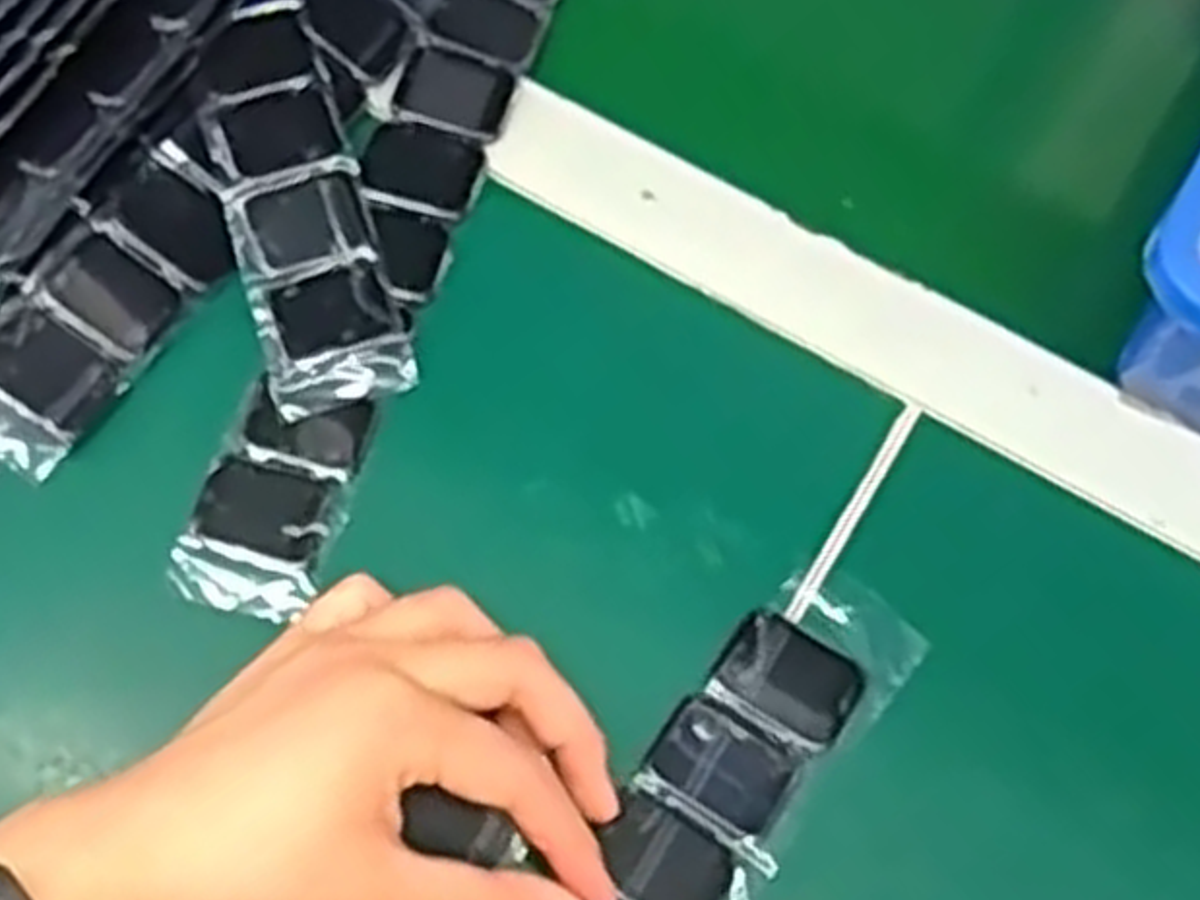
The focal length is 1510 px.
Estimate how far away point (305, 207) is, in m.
0.480
